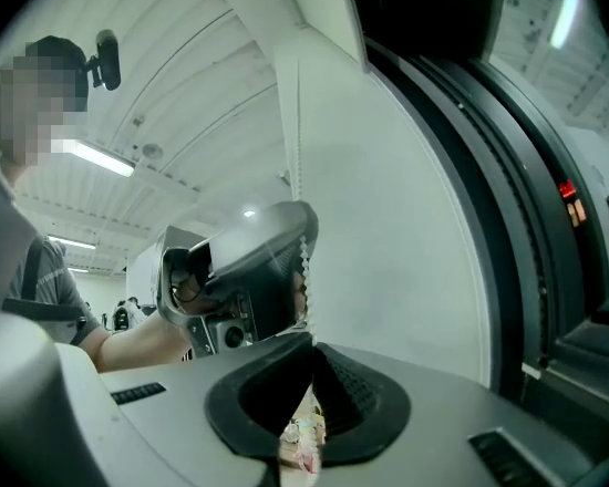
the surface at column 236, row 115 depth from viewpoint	4.2 feet
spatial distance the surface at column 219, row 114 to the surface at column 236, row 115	0.5 feet
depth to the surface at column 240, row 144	5.2 feet
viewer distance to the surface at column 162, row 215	7.8 feet
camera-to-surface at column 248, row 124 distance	4.6 feet
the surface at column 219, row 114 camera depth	4.0 feet
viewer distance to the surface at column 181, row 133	4.1 feet
